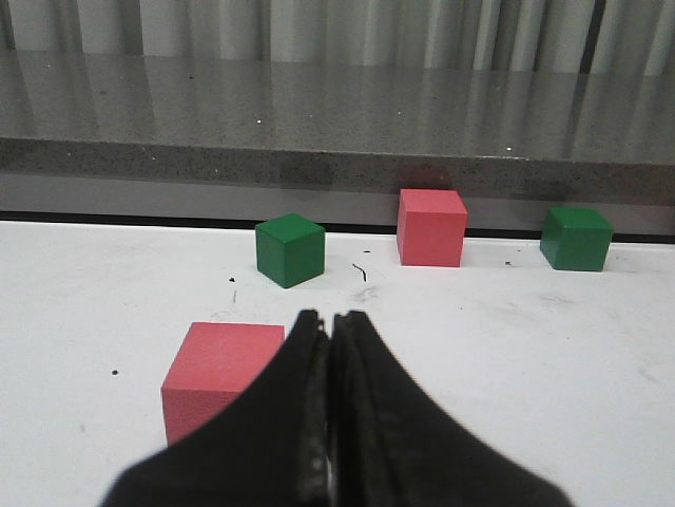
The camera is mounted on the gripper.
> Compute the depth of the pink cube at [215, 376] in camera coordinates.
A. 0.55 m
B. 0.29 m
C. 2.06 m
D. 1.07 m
B
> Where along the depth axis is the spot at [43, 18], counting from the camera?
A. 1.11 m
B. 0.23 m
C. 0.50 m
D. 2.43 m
A
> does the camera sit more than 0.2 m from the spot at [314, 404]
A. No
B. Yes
A
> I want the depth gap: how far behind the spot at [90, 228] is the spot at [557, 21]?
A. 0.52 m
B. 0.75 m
A
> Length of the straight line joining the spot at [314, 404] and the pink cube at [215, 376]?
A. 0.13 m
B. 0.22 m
B
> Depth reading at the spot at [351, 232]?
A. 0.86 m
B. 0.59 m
B
